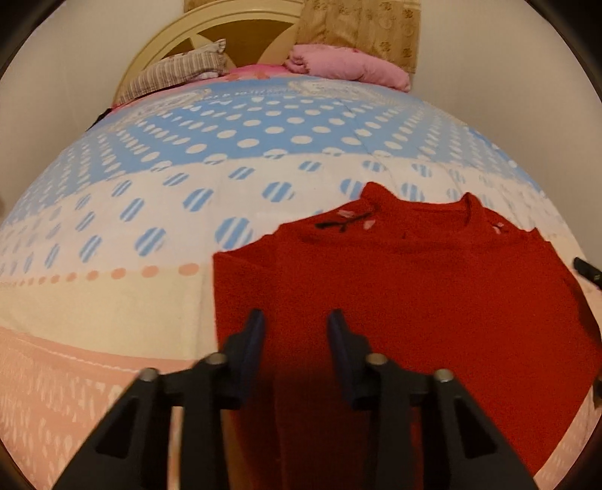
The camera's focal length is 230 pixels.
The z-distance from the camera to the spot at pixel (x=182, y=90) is sixty-six centimetres.
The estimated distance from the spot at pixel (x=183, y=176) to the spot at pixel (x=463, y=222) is thirty centimetres.
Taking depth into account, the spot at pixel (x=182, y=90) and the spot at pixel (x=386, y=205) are ninety-four centimetres apart.
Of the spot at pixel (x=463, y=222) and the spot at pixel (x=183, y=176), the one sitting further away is the spot at pixel (x=183, y=176).
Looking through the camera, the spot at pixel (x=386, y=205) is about eighteen centimetres away.
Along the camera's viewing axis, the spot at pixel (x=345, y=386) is seven centimetres out.
